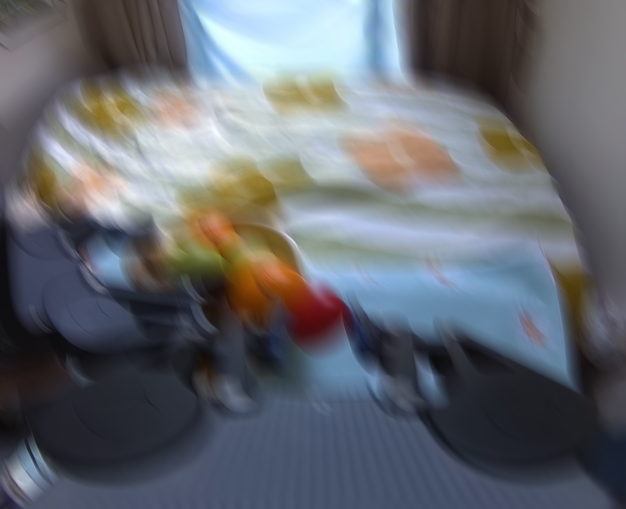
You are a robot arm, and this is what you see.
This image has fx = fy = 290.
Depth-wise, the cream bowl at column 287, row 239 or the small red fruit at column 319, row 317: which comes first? the small red fruit
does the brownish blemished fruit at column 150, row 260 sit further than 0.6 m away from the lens no
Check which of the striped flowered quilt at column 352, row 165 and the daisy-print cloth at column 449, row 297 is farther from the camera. the striped flowered quilt
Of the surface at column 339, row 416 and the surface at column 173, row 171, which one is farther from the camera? the surface at column 173, row 171
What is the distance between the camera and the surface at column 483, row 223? 0.536 m
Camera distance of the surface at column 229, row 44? 1.241 m
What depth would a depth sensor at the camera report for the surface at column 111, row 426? 0.038 m
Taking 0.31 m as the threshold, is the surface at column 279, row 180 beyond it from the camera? yes
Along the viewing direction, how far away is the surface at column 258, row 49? 1.257 m
